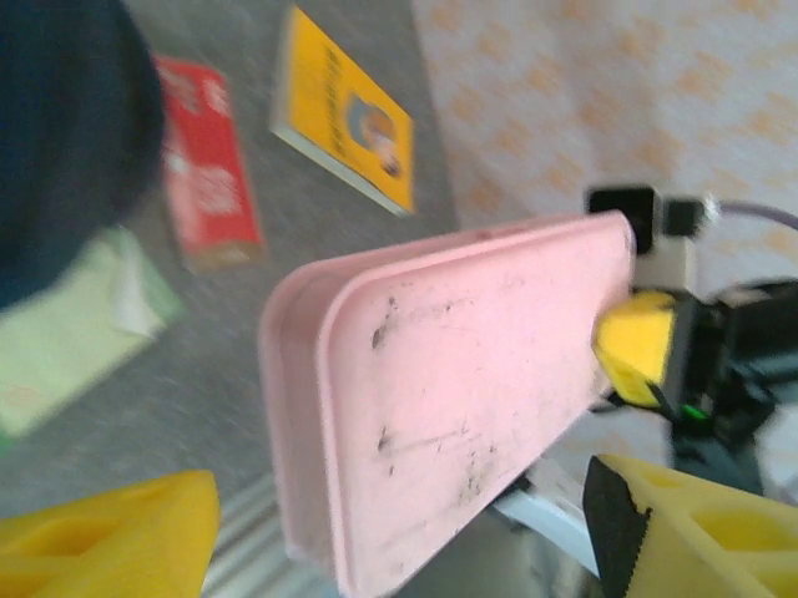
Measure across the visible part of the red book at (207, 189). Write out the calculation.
True size ~ 16.5 cm
Edges: (177, 59), (225, 265)
Size in the image = sqrt((225 - 177)**2 + (265 - 59)**2) = 212 px
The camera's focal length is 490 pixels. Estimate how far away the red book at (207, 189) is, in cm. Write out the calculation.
Distance = focal length * true size / size in the image = 490 * 16.5 / 212 = 38.1 cm
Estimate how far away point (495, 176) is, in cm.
75.8
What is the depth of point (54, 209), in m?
0.236
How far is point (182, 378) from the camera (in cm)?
35.8
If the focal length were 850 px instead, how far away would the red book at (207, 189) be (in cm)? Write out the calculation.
Distance = focal length * true size / size in the image = 850 * 16.5 / 212 = 66.2 cm
